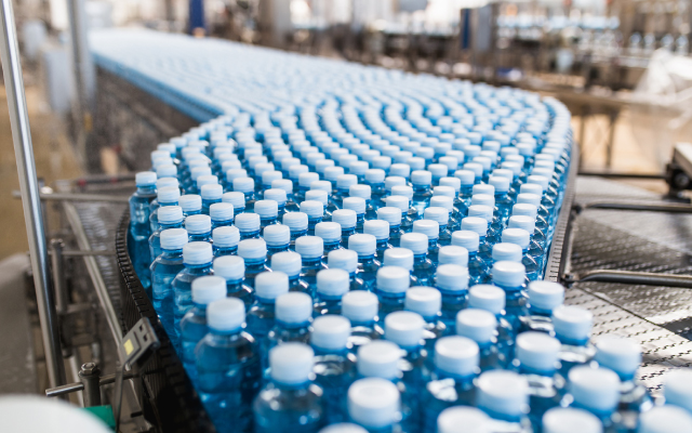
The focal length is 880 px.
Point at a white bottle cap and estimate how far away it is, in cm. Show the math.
Position in the image: (594, 388)
Endpoints: (568, 375), (619, 399)
Size in pixels = √((619 − 568)² + (399 − 375)²) = 56 px
Actual size ≈ 3.1 cm
Distance = focal length × actual size ÷ size in pixels = 880 × 3.1 ÷ 56 = 48.7 cm
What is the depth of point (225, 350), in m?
0.557
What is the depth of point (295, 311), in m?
0.540
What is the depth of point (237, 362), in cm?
55.8
